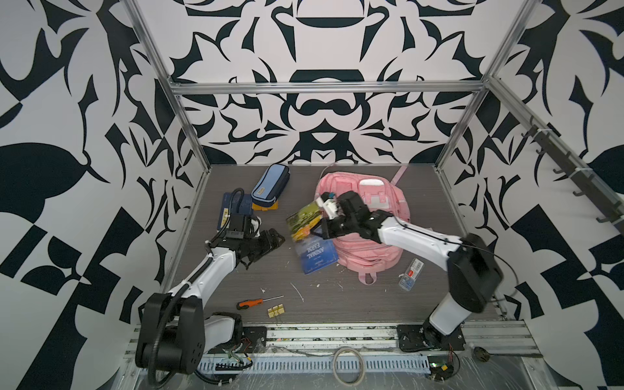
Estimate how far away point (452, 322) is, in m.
0.59
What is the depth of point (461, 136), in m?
1.12
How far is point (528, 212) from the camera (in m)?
0.77
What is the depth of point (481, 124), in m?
0.99
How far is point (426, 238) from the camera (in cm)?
53.3
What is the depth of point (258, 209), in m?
1.06
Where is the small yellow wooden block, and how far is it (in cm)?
(273, 311), 78.6 cm
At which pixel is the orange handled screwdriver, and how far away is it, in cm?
(242, 305), 80.3 cm
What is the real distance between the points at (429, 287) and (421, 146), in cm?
67.5
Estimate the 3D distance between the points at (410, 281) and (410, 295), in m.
0.05
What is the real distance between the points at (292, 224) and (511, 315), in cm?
81.2
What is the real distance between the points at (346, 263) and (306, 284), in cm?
16.1
